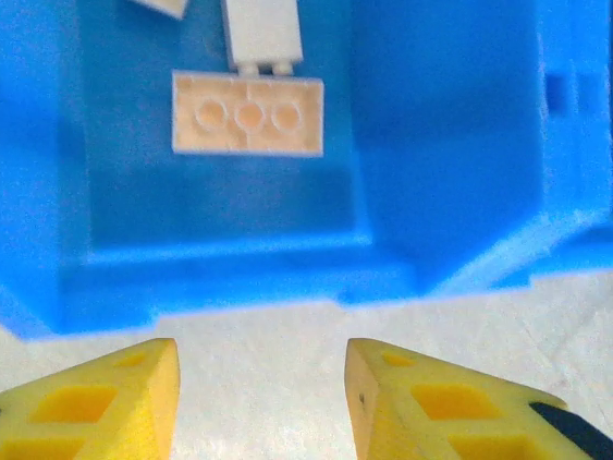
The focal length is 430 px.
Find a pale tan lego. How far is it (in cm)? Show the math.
Location: (224, 113)
Edges: (173, 111), (322, 117)
Size in pixels = sqrt((322 - 173)^2 + (117 - 111)^2) = 149 px
True size: about 6.3 cm
Distance from the camera = focal length * true size / size in pixels = 430 * 6.3 / 149 = 18.2 cm
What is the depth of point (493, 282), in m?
0.165
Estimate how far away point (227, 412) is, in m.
0.205
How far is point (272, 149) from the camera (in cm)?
18.1
